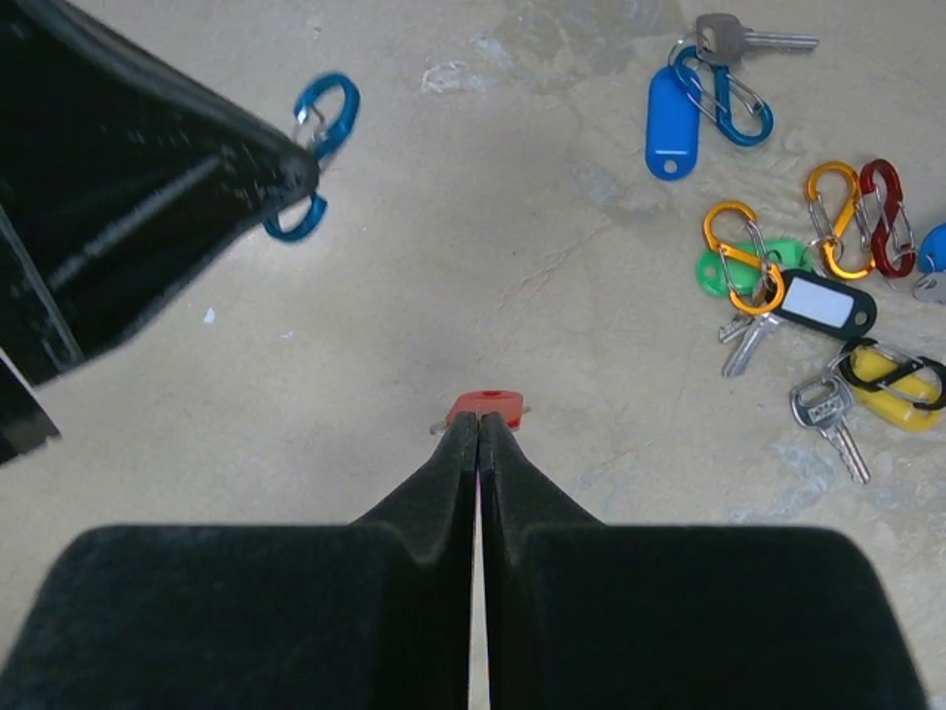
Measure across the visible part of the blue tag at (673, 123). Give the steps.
Physical span ≈ 2.1 cm
Endpoints: (648, 121), (698, 125)
Apparent span = √((698 − 648)² + (125 − 121)²) = 50 px
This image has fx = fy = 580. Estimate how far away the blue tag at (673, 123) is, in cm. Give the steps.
Depth = focal length × physical span / apparent span = 580 × 2.1 / 50 = 24.4 cm
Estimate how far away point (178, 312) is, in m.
0.27
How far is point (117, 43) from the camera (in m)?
0.10
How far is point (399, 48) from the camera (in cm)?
25.3
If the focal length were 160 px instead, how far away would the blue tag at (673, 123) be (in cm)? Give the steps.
Depth = focal length × physical span / apparent span = 160 × 2.1 / 50 = 6.7 cm
